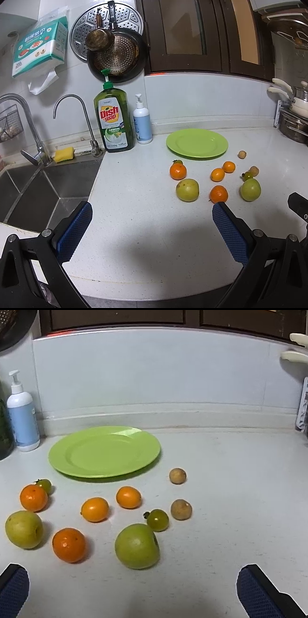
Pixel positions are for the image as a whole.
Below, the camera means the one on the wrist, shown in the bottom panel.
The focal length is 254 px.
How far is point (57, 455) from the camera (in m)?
0.49
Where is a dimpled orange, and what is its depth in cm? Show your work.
Location: (69, 545)
Opposite edges: (64, 528), (75, 563)
Size in pixels = sqrt((75 - 64)**2 + (563 - 528)**2) = 37 px
True size ~ 4.2 cm
Distance = focal length * true size / size in pixels = 254 * 4.2 / 37 = 28.8 cm
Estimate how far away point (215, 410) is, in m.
0.61
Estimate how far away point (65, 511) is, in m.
0.37
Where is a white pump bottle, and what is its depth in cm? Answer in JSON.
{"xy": [23, 417], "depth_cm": 50.0}
